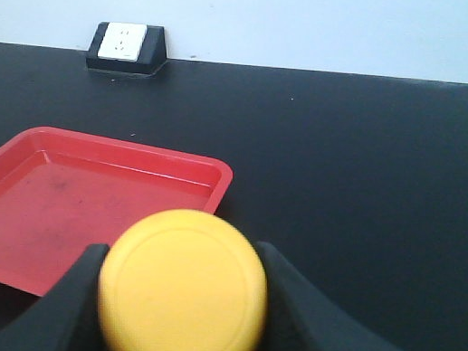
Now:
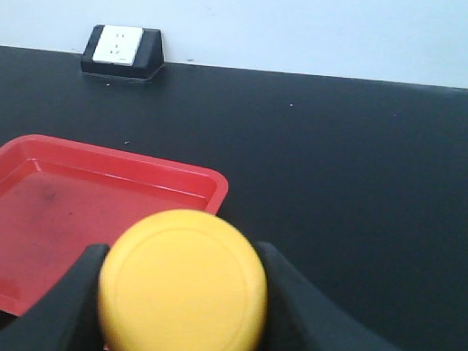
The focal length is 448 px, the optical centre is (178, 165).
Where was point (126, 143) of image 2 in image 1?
[132, 135]
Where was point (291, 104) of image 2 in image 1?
[291, 98]
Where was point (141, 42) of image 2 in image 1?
[145, 38]
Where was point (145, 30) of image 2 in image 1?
[149, 27]
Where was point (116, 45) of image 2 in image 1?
[120, 42]
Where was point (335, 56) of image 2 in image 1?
[334, 52]
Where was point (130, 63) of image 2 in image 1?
[134, 59]
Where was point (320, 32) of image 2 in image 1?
[320, 28]
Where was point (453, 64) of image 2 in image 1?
[448, 59]
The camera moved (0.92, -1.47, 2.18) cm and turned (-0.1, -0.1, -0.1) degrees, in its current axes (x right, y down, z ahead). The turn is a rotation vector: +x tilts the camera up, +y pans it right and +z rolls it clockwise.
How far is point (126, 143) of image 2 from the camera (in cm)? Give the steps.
Match in image 1: (132, 135)
Lens distortion: small
Corrected for the turn = (132, 135) rotated by (0.1, 0.1, 0.1) degrees = (133, 134)
Shift in y = 134 - 143 = -9 px, too small to triangulate
Depth ≈ 68.8 cm
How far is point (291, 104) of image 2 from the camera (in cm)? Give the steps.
Match in image 1: (291, 98)
Lens distortion: small
Corrected for the turn = (291, 98) rotated by (0.1, 0.1, 0.1) degrees = (292, 97)
Shift in y = 97 - 104 = -7 px, too small to triangulate
Depth ≈ 75.8 cm
